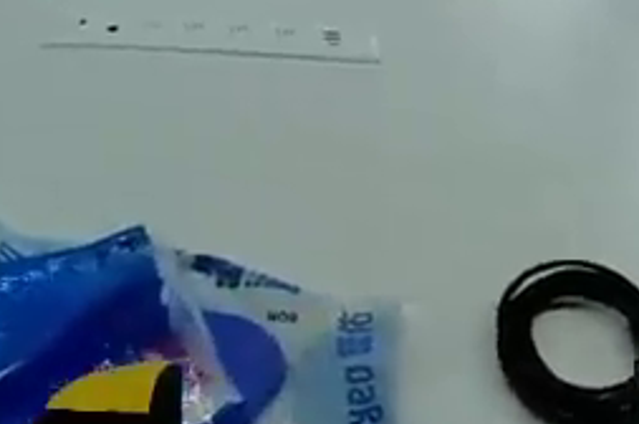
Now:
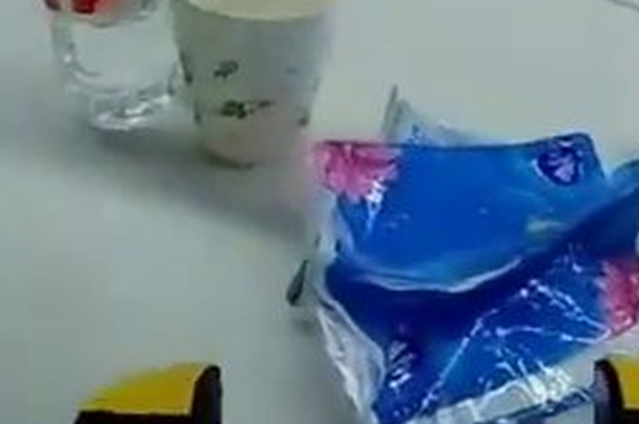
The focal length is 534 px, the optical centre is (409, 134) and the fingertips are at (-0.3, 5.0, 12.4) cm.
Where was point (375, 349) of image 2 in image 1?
out of view
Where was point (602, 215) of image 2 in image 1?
[101, 307]
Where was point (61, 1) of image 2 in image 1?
out of view
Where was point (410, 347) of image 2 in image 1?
out of view
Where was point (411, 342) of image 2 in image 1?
out of view
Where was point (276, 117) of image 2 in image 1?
out of view
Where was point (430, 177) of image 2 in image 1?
out of view
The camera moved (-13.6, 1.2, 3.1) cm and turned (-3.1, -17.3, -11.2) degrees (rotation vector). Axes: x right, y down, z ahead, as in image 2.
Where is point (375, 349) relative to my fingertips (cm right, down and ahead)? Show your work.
Same point in image 1: out of view, so can't triangulate
Depth by eye ≈ 14.3 cm
Right of the camera ≈ -1.0 cm
Down from the camera ≈ 6.1 cm
Offset = (right, down, depth) - fingertips = (-1.0, 6.1, 14.3) - (-0.3, 5.0, 12.4) = (-0.7, 1.1, 1.9) cm
Would the fingertips close on that exact spot? no
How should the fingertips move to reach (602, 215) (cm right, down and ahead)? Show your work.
Same point in image 1: (101, 307)
Lens distortion: too large to triangulate
Depth by eye ≈ 17.4 cm
Right of the camera ≈ 6.7 cm
Down from the camera ≈ 2.8 cm
Offset = (right, down, depth) - fingertips = (6.7, 2.8, 17.4) - (-0.3, 5.0, 12.4) = (7.0, -2.2, 5.0) cm
Would the fingertips close on that exact spot? no
